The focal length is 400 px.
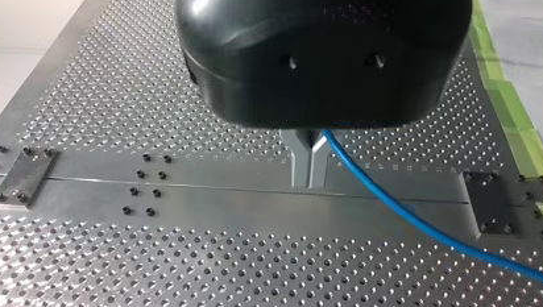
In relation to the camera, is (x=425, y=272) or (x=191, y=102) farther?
(x=191, y=102)

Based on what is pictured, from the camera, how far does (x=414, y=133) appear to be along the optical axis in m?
0.611

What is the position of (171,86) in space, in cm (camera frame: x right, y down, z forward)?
(-16.9, -11.4, 68.6)

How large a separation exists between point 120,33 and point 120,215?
42.7 cm

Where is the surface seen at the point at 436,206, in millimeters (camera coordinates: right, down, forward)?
(218, 70, 525)

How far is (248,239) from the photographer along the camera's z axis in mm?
491

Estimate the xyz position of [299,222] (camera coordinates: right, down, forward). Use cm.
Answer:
(3.6, 8.8, 50.8)

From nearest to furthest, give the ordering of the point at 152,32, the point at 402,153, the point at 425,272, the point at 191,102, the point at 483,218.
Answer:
the point at 425,272 < the point at 483,218 < the point at 402,153 < the point at 191,102 < the point at 152,32

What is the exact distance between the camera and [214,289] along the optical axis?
0.449 metres

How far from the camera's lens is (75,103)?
25.83 inches

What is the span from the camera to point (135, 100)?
0.661 metres

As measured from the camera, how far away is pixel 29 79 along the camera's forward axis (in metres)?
0.696

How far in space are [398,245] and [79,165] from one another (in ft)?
1.457

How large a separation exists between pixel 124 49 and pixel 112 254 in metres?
0.427

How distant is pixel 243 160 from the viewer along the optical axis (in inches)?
22.70

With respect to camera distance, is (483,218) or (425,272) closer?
(425,272)

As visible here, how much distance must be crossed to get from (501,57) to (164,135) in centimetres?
62.5

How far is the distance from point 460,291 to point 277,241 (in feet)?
0.708

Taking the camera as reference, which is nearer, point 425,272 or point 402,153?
point 425,272

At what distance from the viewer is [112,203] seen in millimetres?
526

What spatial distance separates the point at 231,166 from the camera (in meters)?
0.569

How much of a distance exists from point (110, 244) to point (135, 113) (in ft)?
0.761

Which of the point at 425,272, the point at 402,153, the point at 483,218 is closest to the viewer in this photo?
the point at 425,272
